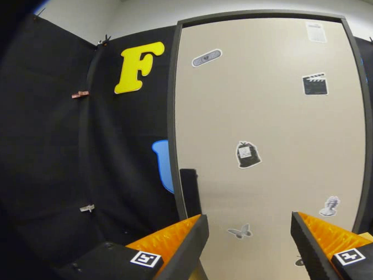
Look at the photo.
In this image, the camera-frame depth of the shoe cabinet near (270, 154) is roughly 0.280 metres.
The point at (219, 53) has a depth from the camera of 0.309 metres.
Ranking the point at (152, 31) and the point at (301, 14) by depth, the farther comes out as the point at (152, 31).
